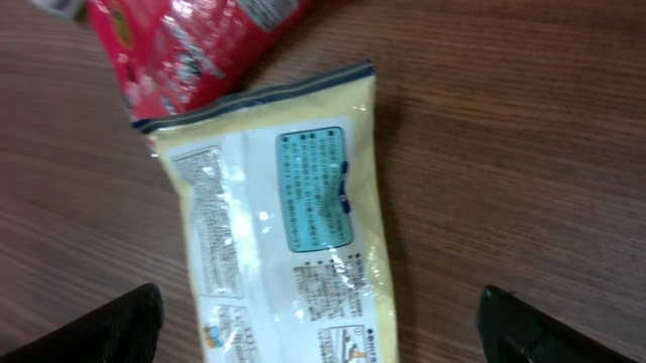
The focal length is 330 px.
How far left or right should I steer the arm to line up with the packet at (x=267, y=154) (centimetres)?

About 2.6 cm to the left, I think.

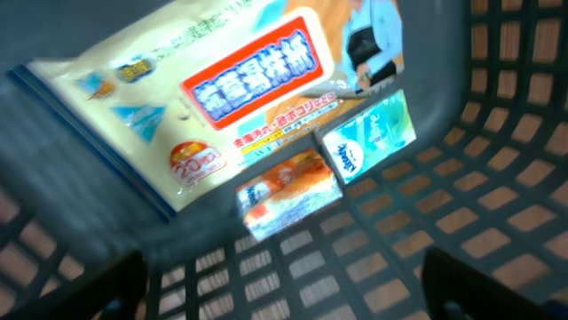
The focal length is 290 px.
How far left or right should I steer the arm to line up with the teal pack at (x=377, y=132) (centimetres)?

About 7.4 cm to the right, I think.

